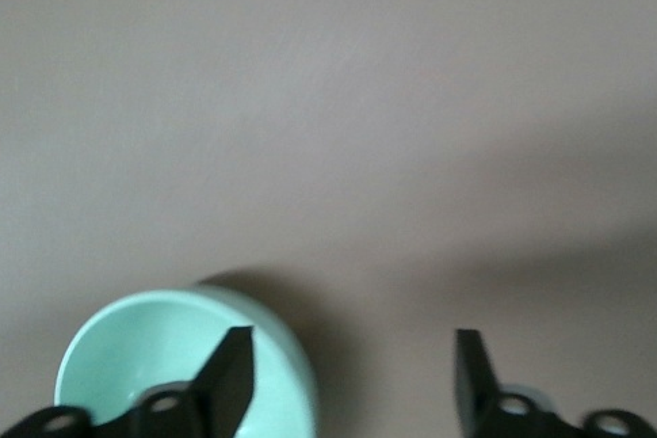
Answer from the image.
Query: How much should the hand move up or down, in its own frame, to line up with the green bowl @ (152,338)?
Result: 5.4 cm down
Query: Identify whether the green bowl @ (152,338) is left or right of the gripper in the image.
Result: left
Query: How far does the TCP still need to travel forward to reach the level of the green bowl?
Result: about 12.7 cm
